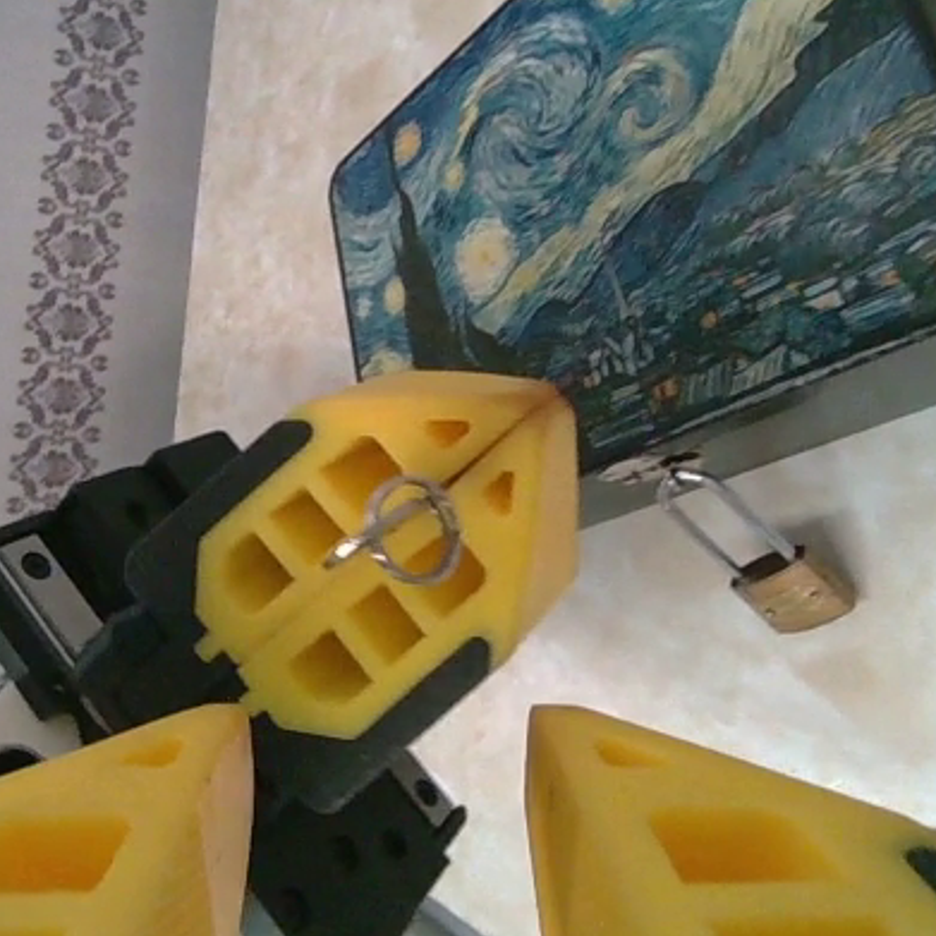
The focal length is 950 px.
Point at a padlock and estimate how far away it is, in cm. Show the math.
Position in the image: (795, 594)
Opposite edges: (659, 485), (832, 621)
Size in the image = √((832 - 659)² + (621 - 485)²) = 220 px
Physical size ≈ 7.3 cm
Depth = focal length × physical size / size in the image = 950 × 7.3 / 220 = 31.5 cm
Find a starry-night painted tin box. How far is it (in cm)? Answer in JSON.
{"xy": [736, 163], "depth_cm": 26.3}
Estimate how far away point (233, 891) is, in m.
0.085
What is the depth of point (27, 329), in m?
0.740
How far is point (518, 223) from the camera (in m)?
0.332
